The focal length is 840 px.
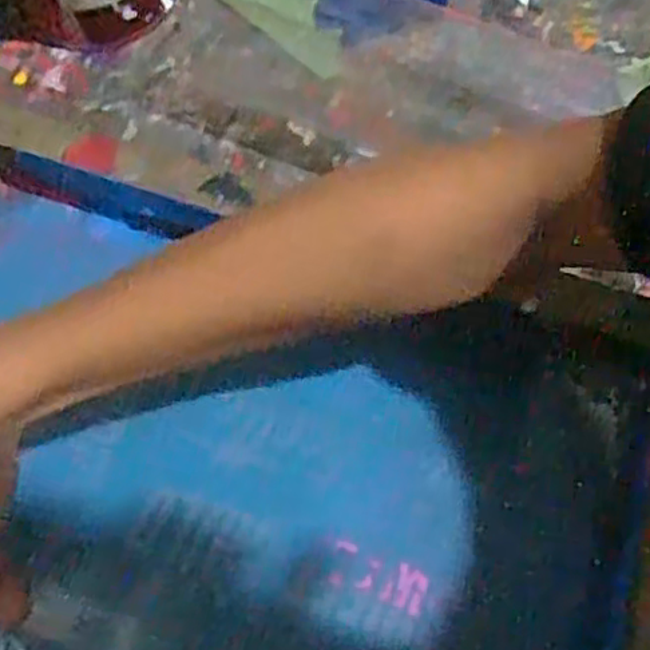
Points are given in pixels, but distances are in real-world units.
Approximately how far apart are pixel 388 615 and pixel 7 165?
333 mm

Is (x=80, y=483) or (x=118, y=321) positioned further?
(x=80, y=483)

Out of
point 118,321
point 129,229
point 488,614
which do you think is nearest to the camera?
point 118,321

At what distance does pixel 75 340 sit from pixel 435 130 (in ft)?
0.887

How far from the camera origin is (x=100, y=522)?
1.449 feet

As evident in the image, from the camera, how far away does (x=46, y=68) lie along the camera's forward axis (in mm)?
565

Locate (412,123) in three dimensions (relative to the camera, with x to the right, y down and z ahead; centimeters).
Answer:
(5.6, -12.7, 52.4)

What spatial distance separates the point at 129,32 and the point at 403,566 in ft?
1.242

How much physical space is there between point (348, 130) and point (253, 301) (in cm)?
20.6

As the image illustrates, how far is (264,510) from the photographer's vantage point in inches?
17.43

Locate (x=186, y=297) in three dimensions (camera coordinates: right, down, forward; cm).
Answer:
(-5.5, -1.1, 35.1)

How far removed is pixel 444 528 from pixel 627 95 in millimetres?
302

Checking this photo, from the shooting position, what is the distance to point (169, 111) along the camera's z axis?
54.5 cm

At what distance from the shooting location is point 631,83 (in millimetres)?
529

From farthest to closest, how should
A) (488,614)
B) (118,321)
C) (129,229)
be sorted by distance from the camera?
(129,229) > (488,614) > (118,321)

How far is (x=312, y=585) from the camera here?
1.402ft

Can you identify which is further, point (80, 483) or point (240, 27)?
point (240, 27)

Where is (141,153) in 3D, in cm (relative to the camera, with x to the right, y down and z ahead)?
(-10.4, -9.9, 49.3)

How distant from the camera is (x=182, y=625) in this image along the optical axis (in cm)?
42.2

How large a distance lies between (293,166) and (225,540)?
0.750 ft

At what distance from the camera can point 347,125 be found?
1.713 ft

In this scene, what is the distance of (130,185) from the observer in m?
0.485
